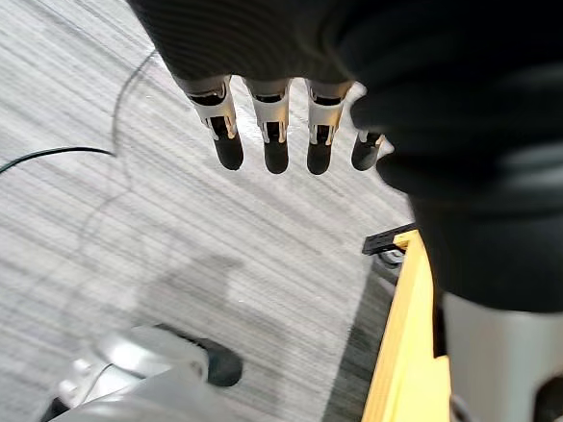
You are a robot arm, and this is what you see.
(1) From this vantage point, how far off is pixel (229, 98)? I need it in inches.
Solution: 5.1 inches
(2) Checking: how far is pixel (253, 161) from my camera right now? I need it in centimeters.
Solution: 69.5 centimeters
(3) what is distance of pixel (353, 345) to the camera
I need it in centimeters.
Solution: 66.9 centimeters
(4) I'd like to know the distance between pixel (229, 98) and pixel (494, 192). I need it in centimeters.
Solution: 11.0 centimeters
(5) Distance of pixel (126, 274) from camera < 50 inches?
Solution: yes
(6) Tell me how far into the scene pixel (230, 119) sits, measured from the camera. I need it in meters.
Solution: 0.140 meters
